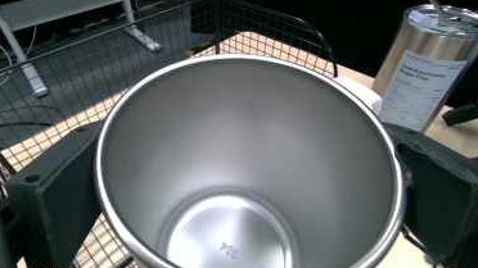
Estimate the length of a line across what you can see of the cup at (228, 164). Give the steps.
Physical span ≈ 8.3 cm
Endpoints: (94, 164), (398, 164)
Apparent span = 398 - 94 = 304 px
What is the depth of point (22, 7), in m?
1.626
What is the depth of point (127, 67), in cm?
177.1
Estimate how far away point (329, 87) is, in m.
0.098
